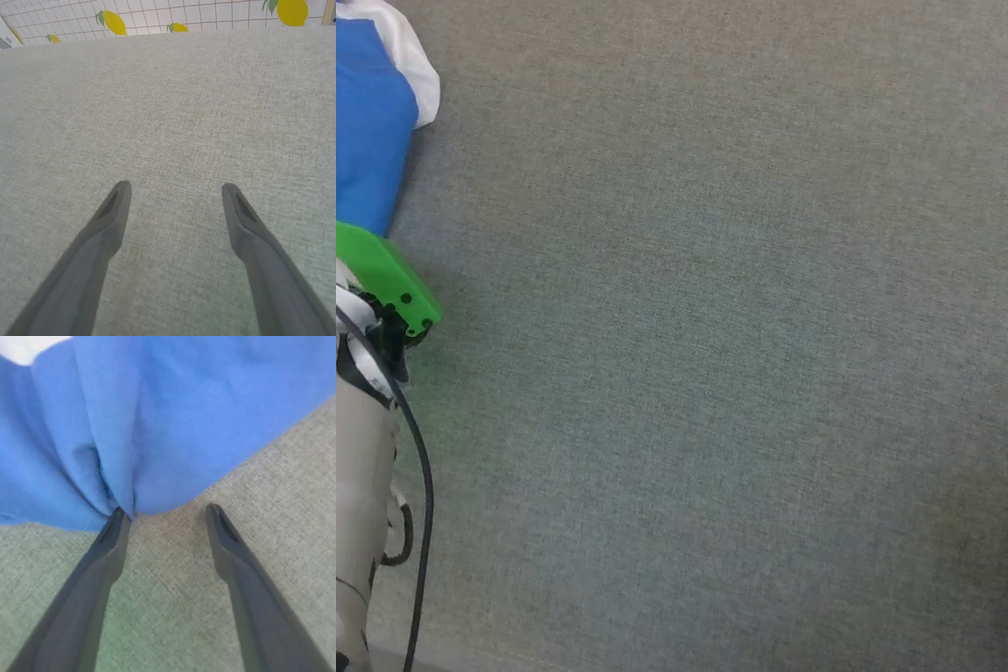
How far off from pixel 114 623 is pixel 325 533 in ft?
0.335

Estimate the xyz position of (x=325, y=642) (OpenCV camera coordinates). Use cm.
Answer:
(6.7, 5.9, 9.9)

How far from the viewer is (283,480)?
0.349 ft

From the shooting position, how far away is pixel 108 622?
10.1 centimetres

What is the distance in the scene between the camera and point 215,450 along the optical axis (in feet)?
0.343

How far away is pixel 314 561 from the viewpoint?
0.102 m

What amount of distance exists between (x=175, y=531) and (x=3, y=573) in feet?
0.279

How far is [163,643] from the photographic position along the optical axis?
3.95 inches

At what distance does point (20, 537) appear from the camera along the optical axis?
108 mm

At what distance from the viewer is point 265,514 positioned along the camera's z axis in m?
0.105

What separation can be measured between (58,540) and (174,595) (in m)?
0.060

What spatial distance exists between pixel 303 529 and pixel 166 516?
62 millimetres

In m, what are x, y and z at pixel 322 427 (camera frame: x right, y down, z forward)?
(0.075, -0.037, 0.110)

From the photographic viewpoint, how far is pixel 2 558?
10.7cm

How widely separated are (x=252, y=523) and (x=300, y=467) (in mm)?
35

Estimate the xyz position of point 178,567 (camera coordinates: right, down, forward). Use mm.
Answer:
(5, 28, 103)

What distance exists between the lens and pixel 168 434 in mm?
105
